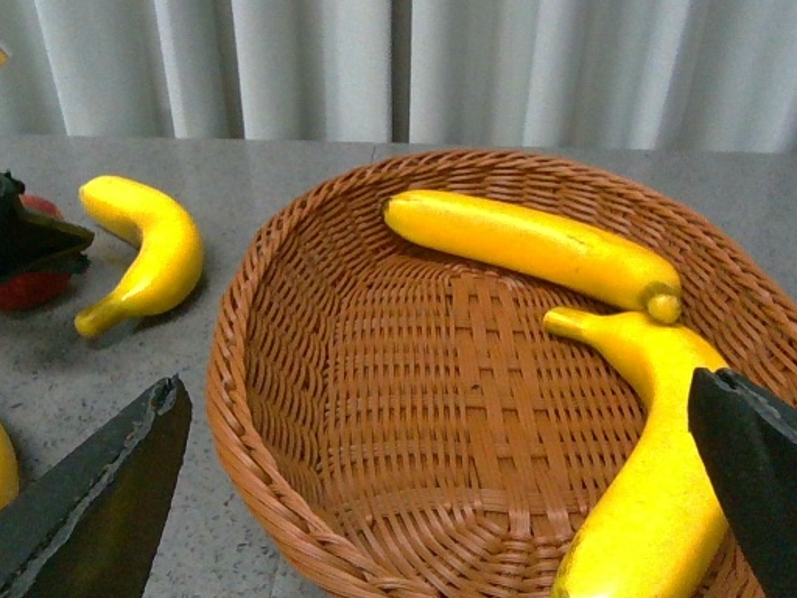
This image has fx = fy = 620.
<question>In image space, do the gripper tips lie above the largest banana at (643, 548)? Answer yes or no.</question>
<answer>Yes.</answer>
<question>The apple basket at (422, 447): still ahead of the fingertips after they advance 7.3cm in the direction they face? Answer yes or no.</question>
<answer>yes</answer>
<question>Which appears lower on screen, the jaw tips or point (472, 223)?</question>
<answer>The jaw tips are lower in the 2D image.</answer>
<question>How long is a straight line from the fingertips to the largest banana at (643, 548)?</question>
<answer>The gap is 13.9cm.</answer>
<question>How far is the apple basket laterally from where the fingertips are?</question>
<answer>It's 1.5cm to the right.</answer>
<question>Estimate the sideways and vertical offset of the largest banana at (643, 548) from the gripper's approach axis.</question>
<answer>It's 7.7cm to the right and 10.7cm down.</answer>
